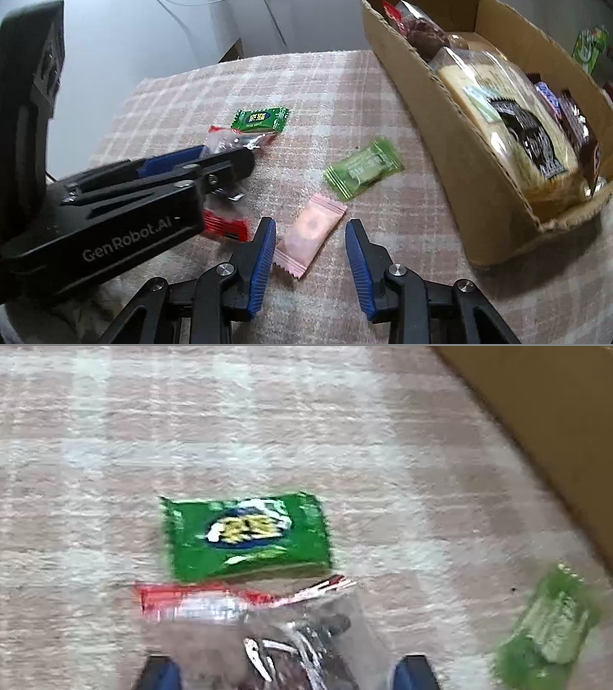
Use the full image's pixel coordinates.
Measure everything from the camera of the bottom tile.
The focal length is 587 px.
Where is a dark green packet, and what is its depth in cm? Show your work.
Position in the image: (245, 536)
Opposite edges: (165, 541), (328, 533)
Span in pixels = sqrt((328 - 165)^2 + (541 - 533)^2) = 163 px
Real span: about 4.4 cm
Depth = focal length * real span / span in pixels = 587 * 4.4 / 163 = 15.8 cm
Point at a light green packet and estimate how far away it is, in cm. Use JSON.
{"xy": [547, 636], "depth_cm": 15.7}
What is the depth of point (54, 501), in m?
0.148
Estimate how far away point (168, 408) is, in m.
0.177
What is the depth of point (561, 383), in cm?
17.6
